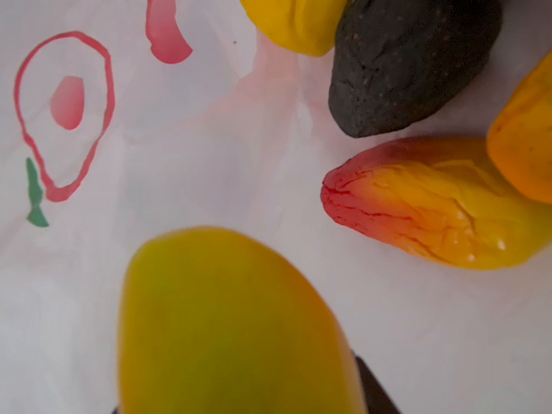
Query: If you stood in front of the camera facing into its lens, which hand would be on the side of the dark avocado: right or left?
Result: left
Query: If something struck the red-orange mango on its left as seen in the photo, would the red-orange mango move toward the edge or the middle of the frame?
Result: the edge
